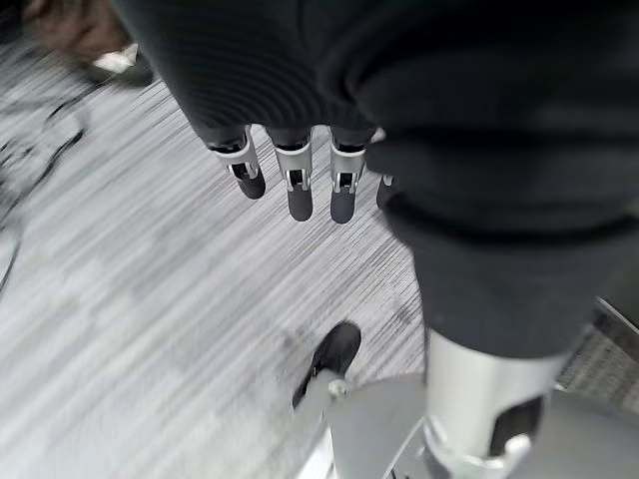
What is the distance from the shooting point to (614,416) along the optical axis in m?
0.15

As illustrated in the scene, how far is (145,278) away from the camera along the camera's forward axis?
590mm

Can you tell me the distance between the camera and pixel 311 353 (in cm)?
55.7

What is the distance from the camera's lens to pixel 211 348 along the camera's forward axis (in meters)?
0.55

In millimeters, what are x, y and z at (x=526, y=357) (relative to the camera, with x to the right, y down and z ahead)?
(52, 25, 77)

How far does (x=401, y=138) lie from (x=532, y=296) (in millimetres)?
42

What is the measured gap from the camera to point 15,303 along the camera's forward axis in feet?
1.86

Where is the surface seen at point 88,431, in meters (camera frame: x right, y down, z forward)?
(-0.395, 0.291, 0.510)

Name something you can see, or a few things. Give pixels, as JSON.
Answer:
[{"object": "grey floor", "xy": [150, 328]}]

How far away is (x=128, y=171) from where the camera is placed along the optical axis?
656 mm

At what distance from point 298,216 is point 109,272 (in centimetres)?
55.9

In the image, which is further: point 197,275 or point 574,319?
point 197,275

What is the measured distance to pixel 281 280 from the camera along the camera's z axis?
59.8cm

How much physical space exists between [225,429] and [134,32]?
1.884 ft

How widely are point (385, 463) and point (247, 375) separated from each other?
40.4 cm

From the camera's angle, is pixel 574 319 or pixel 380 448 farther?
pixel 380 448

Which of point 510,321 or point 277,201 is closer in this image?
point 510,321

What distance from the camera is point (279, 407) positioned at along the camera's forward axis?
20.76 inches
